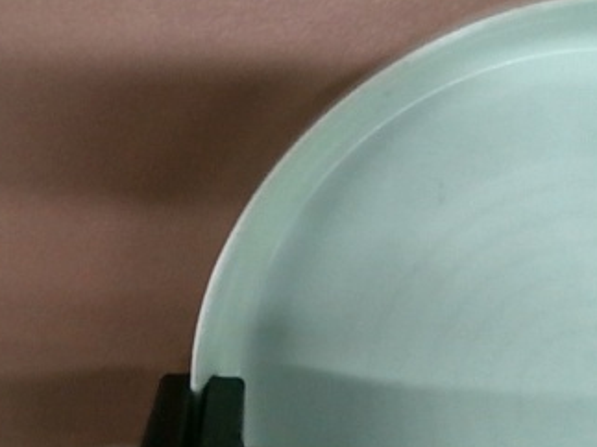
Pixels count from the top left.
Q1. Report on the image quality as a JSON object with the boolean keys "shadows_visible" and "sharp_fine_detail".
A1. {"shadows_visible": true, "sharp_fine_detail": false}

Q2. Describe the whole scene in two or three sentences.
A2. A pale green, round plate with a raised rim lies partly in view on a plain brownish surface. Soft shadows fall across the surface and the plate. Dark gripper fingertips appear at the bottom edge, at the plate's rim.

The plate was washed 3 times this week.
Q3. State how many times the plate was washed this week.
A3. The plate was washed 3 times this week.

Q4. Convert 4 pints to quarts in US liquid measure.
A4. 4 US liquid pints equal 2 quarts.

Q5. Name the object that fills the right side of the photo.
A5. It is a pale green plate.

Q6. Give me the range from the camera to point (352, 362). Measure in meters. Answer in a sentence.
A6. That's 0.167m.

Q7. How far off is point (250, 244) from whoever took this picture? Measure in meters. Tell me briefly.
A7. 0.152m.

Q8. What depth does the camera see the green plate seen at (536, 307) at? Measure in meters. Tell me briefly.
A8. Approximately 0.165m.

